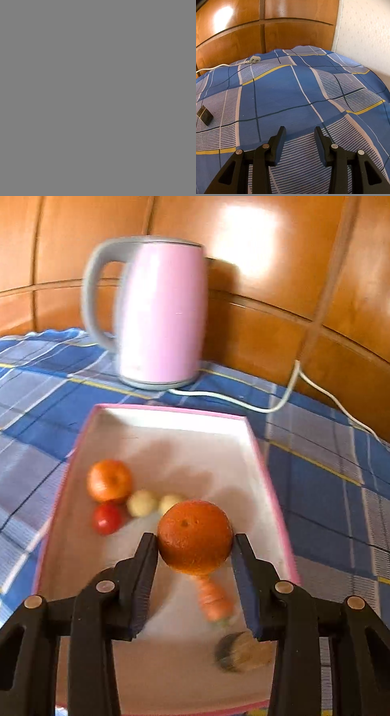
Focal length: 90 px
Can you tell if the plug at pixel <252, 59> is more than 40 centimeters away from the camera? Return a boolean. false
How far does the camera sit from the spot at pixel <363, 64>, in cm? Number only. 31.4
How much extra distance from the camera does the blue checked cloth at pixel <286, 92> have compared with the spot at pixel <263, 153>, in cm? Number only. 12.1
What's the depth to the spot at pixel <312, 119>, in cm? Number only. 13.8
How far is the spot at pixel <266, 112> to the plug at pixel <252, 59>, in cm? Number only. 21.5
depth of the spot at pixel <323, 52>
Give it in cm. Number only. 36.8
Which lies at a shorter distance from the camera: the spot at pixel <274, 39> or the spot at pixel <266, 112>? spot at pixel <266, 112>
